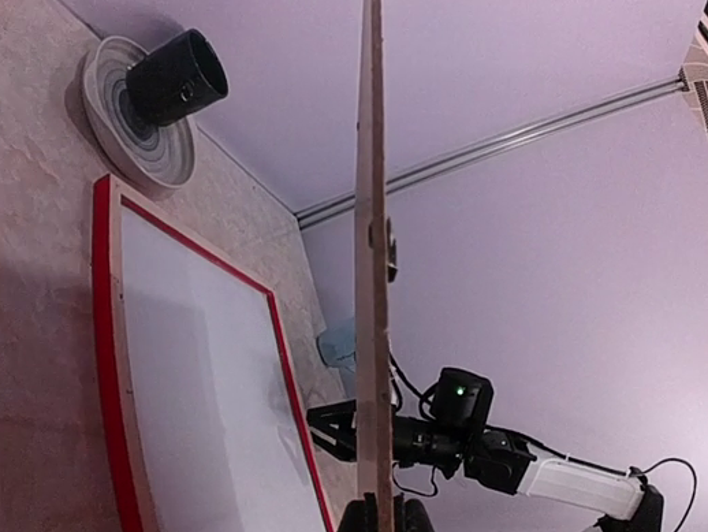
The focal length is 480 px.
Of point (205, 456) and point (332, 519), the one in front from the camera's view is point (205, 456).
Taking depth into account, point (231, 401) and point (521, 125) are 81 centimetres apart.
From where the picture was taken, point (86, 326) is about 32 centimetres away.
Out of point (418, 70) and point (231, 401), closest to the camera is point (231, 401).
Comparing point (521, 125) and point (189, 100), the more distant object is point (521, 125).
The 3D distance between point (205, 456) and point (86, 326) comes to 16 centimetres.
